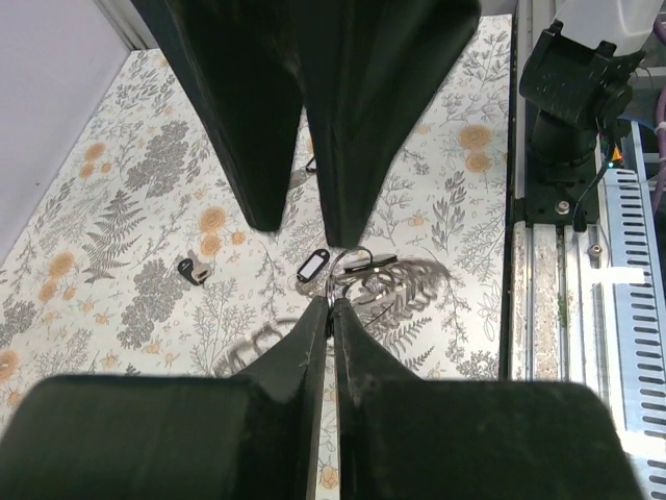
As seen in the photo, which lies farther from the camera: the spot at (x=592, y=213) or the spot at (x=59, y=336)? the spot at (x=59, y=336)
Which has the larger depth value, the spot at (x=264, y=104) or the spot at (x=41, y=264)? the spot at (x=41, y=264)
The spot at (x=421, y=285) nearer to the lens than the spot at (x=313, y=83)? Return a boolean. false
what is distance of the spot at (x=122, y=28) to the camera 31.3 inches
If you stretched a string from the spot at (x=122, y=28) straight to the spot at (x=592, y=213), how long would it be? 34.9 inches
